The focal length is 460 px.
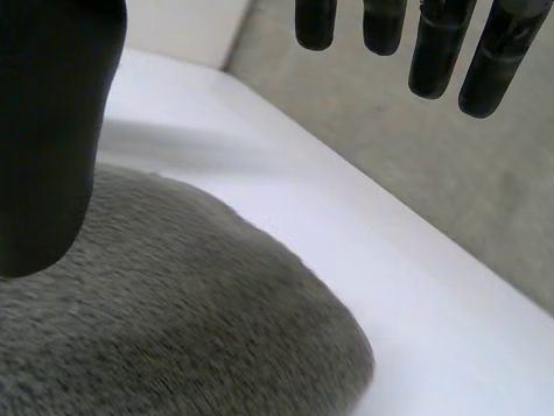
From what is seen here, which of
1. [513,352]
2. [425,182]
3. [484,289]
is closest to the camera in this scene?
[513,352]

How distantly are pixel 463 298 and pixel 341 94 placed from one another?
0.404m

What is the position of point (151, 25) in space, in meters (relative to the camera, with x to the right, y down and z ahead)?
(-0.213, -0.310, 0.785)

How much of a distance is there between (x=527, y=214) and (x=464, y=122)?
0.153 meters

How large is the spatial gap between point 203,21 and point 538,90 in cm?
57.2

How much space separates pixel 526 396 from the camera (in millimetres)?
408

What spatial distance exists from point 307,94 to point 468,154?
1.012 feet

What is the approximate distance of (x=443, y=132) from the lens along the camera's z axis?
2.161ft

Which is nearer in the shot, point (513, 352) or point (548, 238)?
point (513, 352)

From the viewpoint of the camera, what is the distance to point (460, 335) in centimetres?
44.9

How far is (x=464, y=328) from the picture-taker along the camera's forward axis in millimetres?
464

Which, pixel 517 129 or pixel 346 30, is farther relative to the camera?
pixel 346 30

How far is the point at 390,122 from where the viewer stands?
713 millimetres

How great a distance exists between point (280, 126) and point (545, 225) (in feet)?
1.383

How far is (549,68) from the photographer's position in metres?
0.565

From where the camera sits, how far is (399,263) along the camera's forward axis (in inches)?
20.63

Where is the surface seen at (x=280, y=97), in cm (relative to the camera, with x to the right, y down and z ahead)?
(0.7, -20.7, 86.0)

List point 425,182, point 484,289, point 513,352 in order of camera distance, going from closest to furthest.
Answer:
1. point 513,352
2. point 484,289
3. point 425,182

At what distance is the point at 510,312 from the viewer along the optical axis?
0.532 meters

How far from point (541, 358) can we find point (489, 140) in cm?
29.1

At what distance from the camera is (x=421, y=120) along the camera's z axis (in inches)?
26.76

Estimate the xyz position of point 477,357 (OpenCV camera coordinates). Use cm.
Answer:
(19.2, 14.3, 43.0)
